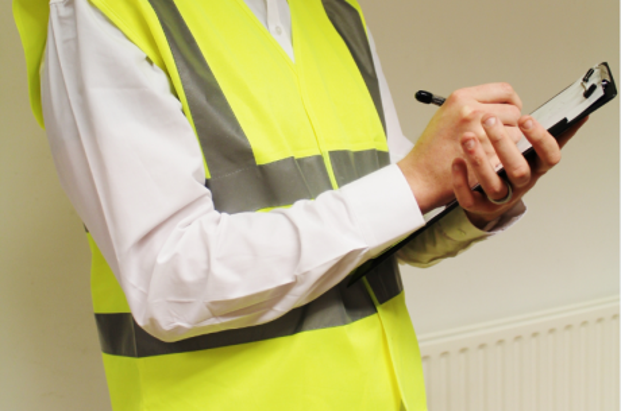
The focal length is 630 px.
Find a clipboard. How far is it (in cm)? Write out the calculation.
Location: (550, 119)
Edges: (347, 286), (612, 76)
Span in the image = √((612 − 347)² + (286 − 76)²) = 338 px
Physical span ≈ 30.0 cm
Depth = focal length × physical span ÷ span in the image = 630 × 30.0 ÷ 338 = 55.9 cm
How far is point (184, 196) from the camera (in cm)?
55.3
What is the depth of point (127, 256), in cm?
54.2
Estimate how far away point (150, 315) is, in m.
0.545
